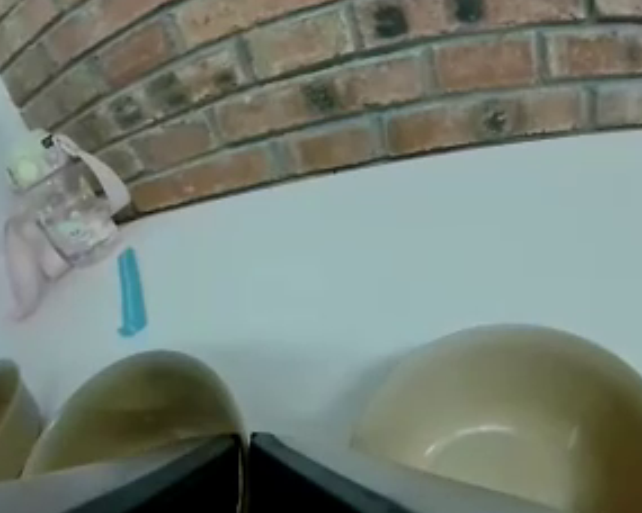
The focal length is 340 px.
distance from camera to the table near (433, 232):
11.0 inches
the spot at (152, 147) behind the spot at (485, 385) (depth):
10.0 inches
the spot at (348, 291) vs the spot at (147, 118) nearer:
the spot at (348, 291)
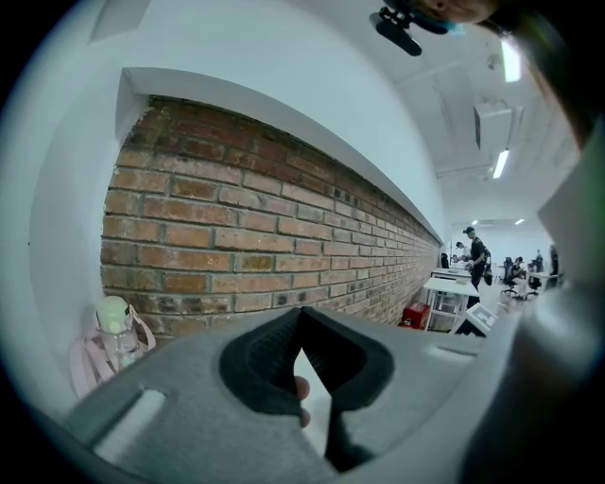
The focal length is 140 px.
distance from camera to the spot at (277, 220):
16.7 inches
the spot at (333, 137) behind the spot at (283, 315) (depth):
11.1 inches
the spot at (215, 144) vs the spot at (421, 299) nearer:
the spot at (215, 144)
